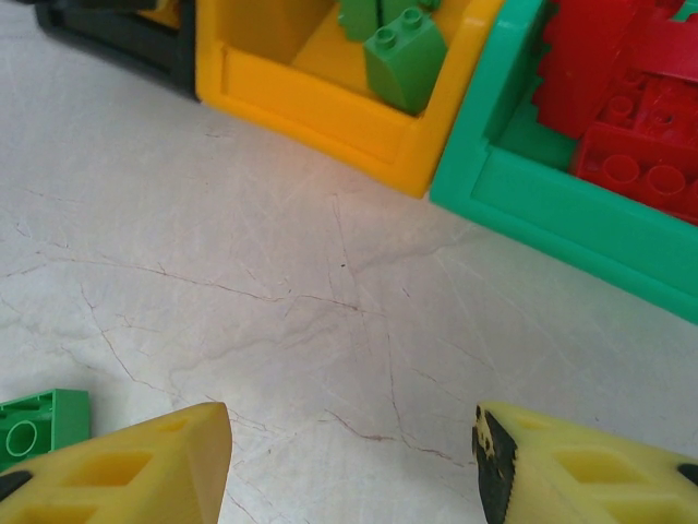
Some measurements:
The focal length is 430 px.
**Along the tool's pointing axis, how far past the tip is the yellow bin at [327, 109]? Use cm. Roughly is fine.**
Around 11 cm to go.

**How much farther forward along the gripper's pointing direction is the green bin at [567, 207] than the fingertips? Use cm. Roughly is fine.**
7 cm along the approach axis.

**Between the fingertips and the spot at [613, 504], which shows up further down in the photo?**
The spot at [613, 504] is further down in the photo.

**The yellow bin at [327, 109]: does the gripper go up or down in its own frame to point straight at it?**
Move the gripper up.

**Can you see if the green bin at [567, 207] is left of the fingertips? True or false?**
false

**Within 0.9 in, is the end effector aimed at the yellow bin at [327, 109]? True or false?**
false

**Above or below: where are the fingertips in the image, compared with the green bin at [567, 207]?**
The fingertips appear below the green bin at [567, 207] in the image.

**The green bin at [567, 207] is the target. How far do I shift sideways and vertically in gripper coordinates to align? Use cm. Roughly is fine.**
The gripper should go 7 cm to the right and 3 cm up.

